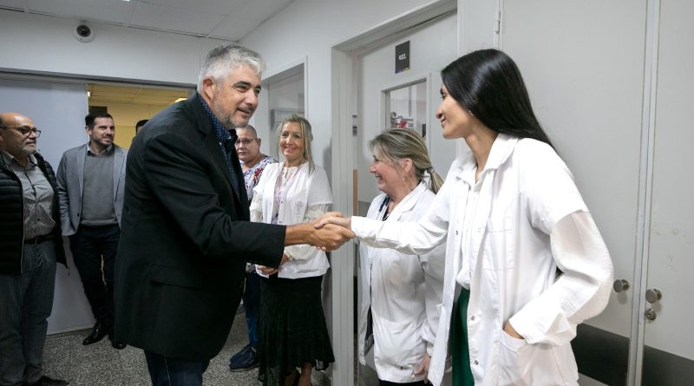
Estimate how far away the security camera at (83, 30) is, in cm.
354.9
